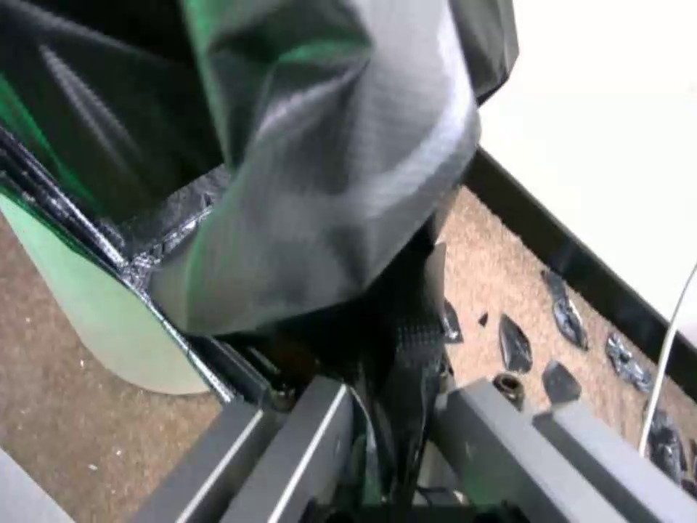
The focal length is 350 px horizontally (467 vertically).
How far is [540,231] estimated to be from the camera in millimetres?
543

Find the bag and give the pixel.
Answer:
(327, 181)

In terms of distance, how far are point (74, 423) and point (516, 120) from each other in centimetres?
55.6

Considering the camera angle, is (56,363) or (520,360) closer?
(56,363)

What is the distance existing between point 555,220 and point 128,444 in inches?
22.39

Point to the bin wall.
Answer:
(80, 312)

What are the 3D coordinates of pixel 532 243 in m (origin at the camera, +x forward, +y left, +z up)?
(0.557, -0.294, 0.022)

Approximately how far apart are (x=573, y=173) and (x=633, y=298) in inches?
7.13

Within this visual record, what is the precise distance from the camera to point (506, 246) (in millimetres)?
541

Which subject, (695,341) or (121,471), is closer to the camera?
(121,471)

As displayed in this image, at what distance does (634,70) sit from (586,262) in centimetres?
21.6

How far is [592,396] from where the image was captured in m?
0.478

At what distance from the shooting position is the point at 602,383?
49.5 centimetres

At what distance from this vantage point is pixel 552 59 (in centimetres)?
43.2

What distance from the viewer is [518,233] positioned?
56.0 centimetres

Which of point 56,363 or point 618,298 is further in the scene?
point 618,298

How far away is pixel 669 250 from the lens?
1.537ft

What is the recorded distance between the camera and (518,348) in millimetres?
462

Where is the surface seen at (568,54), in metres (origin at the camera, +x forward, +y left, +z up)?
(0.421, -0.267, 0.187)
